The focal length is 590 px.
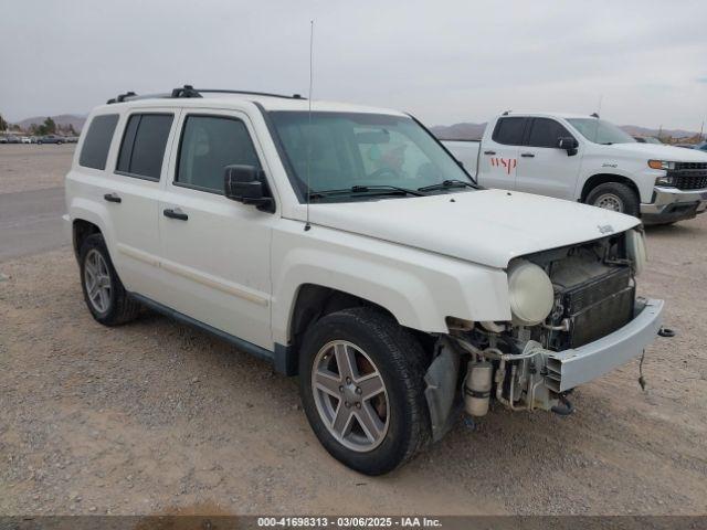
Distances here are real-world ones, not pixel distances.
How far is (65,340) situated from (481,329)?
147 inches

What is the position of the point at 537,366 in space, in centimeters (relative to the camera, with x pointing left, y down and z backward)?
(-85, 47, -273)

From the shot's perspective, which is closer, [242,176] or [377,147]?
[242,176]

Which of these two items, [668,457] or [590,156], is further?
[590,156]

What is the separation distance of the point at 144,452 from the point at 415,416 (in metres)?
1.61

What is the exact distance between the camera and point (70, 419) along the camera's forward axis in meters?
3.70

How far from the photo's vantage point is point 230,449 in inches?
134

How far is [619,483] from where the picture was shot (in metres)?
3.14

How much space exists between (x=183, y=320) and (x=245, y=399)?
0.77 m

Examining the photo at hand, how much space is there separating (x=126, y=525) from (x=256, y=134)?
222cm

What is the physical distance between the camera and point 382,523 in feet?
9.28

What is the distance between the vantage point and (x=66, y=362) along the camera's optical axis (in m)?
4.53

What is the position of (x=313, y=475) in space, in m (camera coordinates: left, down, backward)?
(0.22, 1.13, -3.18)

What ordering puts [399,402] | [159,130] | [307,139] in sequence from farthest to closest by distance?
[159,130] → [307,139] → [399,402]

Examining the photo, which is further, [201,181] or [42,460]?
[201,181]

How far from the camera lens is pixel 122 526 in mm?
2770

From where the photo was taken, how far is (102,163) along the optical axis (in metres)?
5.02

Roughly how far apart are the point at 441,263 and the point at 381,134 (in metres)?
1.75

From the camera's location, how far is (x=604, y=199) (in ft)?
32.2

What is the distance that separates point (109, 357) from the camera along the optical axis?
464 cm

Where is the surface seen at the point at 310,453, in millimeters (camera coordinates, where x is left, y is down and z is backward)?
(243, 1076, -3385)

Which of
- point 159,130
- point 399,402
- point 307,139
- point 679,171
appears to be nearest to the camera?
point 399,402

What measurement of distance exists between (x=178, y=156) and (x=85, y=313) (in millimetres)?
2370
